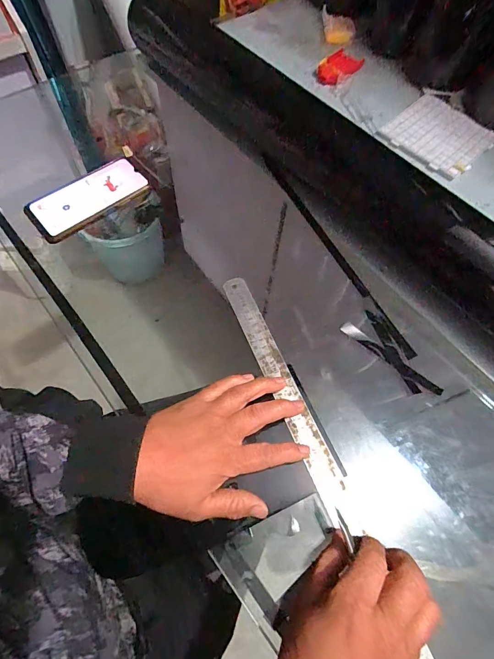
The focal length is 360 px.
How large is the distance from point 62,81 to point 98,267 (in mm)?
543

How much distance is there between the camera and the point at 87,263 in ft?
4.126

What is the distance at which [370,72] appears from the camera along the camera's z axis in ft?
2.126

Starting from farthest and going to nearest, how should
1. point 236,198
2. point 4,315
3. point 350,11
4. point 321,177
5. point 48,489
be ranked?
1. point 4,315
2. point 236,198
3. point 350,11
4. point 321,177
5. point 48,489

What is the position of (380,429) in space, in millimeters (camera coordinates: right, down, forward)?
(146, 110, 397)

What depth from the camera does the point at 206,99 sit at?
1.974 ft

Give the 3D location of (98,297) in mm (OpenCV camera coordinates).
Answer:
(-547, -118, 1336)

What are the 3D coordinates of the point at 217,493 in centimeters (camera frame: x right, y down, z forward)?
(-2.7, 15.3, 33.6)

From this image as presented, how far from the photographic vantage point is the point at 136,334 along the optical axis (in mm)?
1397

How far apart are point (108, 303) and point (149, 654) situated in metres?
1.139

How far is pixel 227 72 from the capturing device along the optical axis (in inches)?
22.31

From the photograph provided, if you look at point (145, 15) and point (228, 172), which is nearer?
point (145, 15)

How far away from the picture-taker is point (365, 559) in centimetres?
29.3

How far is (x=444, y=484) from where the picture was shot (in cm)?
37.0

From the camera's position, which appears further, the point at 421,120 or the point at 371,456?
the point at 421,120

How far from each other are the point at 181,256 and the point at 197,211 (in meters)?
0.182

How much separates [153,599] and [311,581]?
7.96 inches

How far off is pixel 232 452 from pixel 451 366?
0.280 meters

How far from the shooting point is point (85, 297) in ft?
4.364

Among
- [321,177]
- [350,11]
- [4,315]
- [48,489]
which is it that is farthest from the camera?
[4,315]

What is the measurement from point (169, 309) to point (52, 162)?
619mm

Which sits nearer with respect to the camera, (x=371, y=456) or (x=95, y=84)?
(x=371, y=456)

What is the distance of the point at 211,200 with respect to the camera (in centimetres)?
108.1
